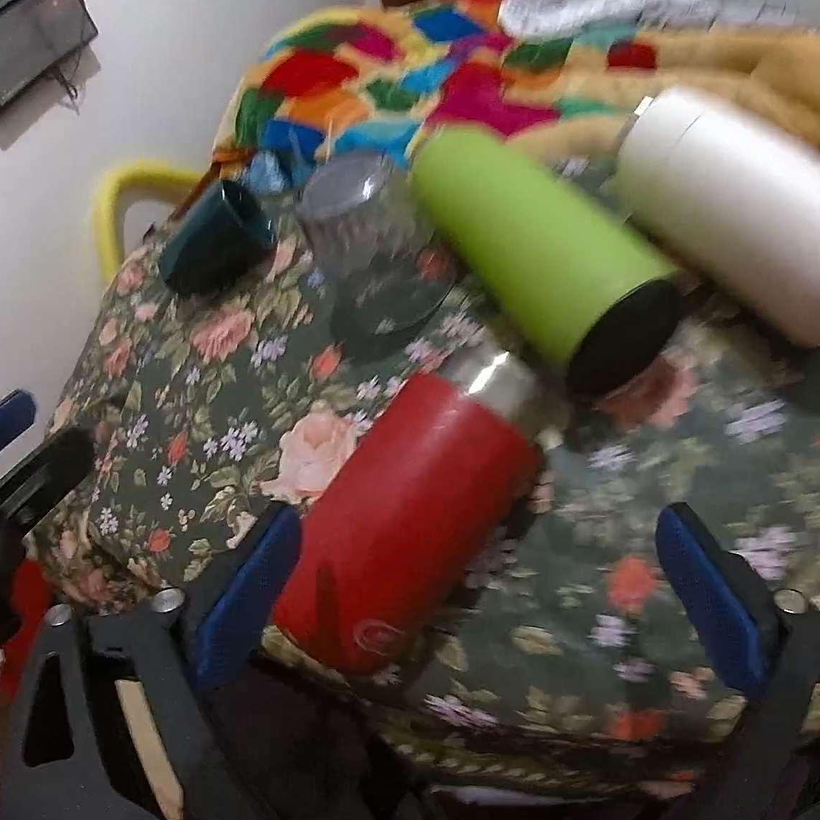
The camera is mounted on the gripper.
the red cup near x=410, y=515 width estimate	6 centimeters
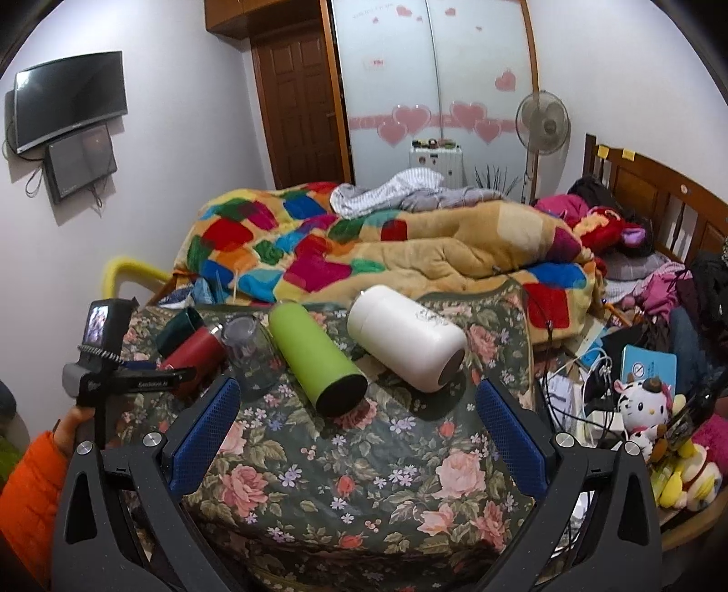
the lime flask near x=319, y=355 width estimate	6 centimeters
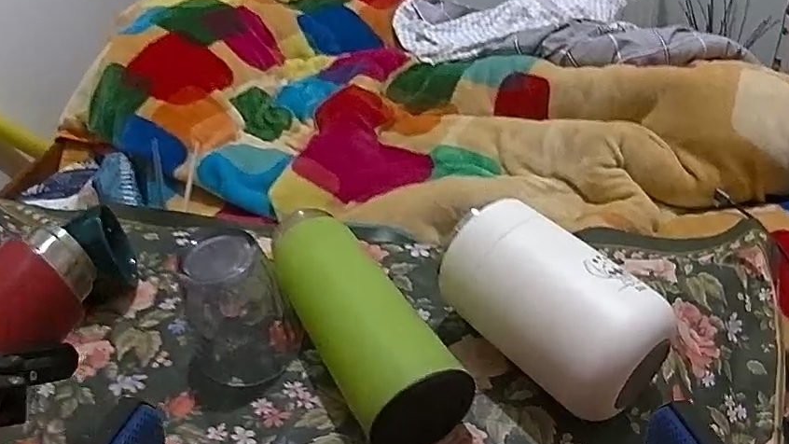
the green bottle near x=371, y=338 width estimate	6 centimeters
